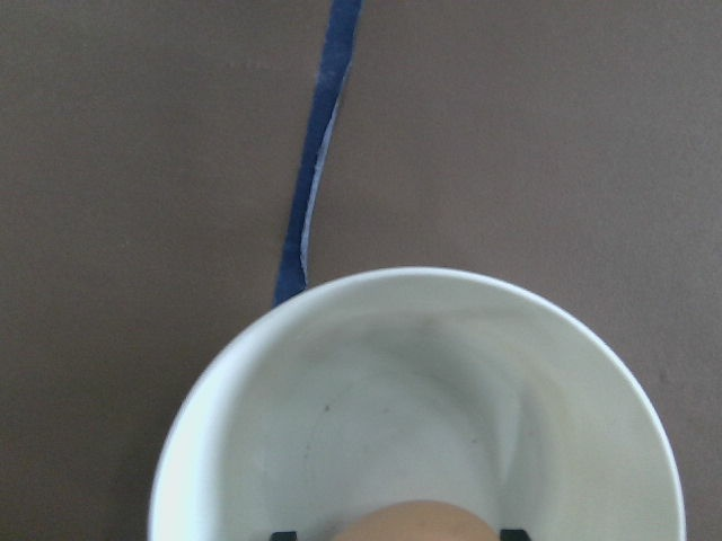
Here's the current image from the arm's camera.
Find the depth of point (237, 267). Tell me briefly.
Depth: 0.170 m.
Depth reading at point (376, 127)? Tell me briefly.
Close to 0.171 m.
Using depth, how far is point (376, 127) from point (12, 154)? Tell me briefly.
Roughly 0.120 m.
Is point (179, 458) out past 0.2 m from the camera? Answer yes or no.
No.
